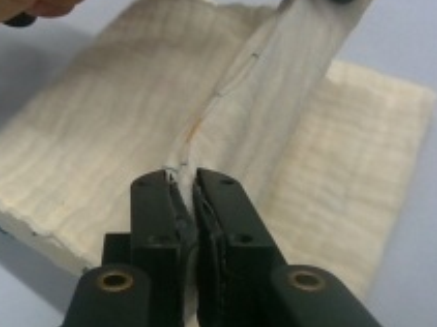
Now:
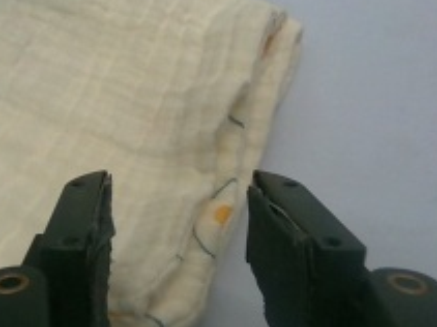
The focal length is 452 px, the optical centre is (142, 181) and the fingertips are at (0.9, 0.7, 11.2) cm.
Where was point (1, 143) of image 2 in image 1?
[131, 156]
